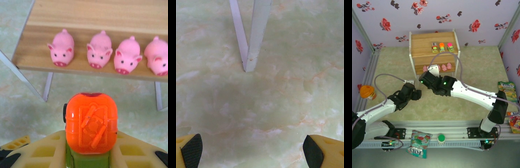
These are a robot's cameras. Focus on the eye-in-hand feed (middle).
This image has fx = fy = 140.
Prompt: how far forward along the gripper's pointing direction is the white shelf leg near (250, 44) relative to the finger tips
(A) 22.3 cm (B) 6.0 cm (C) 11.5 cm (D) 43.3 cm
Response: (B) 6.0 cm

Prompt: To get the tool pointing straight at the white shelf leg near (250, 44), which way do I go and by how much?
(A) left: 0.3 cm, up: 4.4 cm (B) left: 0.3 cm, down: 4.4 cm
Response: (A) left: 0.3 cm, up: 4.4 cm

